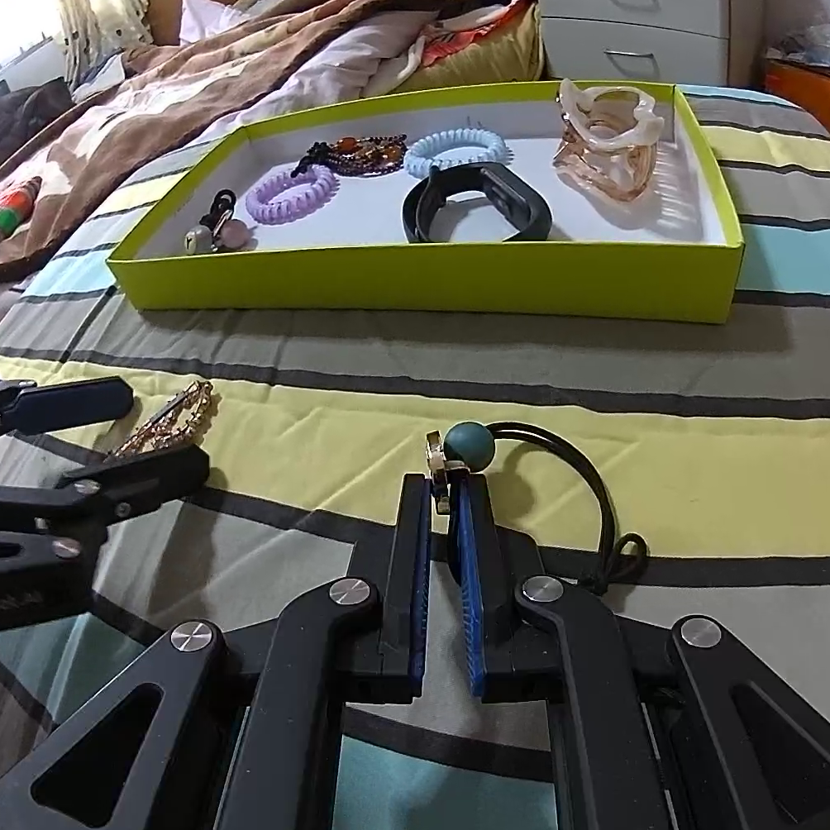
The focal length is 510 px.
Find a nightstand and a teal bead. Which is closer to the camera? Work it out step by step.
Nightstand: at (628, 7), depth ≈ 70.8 cm
Teal bead: at (467, 444), depth ≈ 12.6 cm
Comparison: 12.6 < 70.8
Closer: teal bead
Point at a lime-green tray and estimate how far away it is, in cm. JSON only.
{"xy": [646, 280], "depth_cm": 15.0}
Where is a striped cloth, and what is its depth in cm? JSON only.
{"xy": [812, 463], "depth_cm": 11.6}
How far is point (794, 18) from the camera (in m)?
0.76
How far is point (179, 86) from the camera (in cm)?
102.8
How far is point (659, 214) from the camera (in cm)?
19.9
